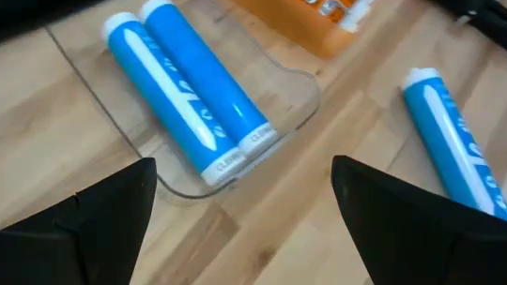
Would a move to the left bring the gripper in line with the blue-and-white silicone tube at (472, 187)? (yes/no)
no

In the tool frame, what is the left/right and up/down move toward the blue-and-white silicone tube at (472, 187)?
It's 0.287 m to the right and 0.141 m down.

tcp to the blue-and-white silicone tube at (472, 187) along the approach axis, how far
0.210 m more.

